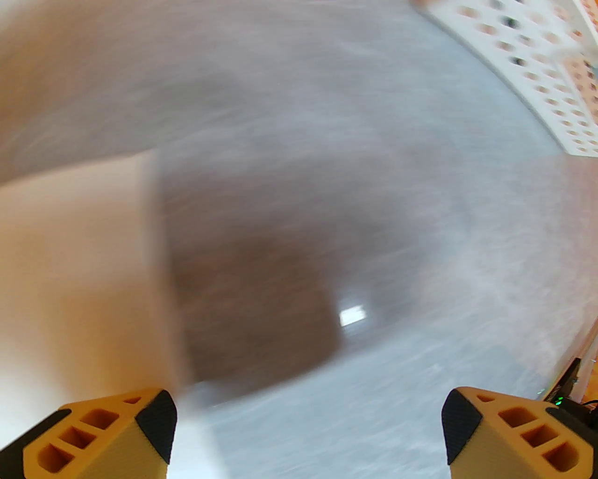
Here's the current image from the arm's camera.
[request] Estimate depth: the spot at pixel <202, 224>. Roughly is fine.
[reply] About 9cm
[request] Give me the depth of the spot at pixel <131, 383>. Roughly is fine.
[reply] About 9cm
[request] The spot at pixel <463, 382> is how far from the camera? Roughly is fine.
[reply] About 15cm
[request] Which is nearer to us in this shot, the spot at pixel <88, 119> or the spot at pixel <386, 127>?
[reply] The spot at pixel <88, 119>
